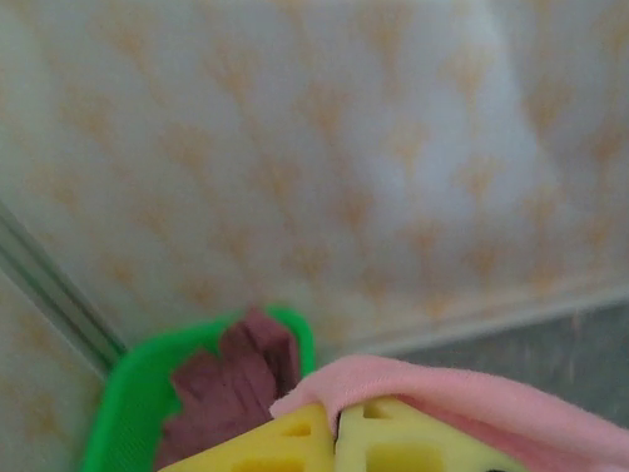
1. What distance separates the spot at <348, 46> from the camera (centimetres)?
That's 43.7 cm.
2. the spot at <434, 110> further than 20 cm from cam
yes
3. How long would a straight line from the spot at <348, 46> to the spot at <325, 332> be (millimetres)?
They're about 387 mm apart.
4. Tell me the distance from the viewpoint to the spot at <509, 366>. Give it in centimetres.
59.2 cm or so.
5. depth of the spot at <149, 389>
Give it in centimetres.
It's about 64.3 cm away.
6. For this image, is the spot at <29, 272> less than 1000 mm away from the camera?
yes
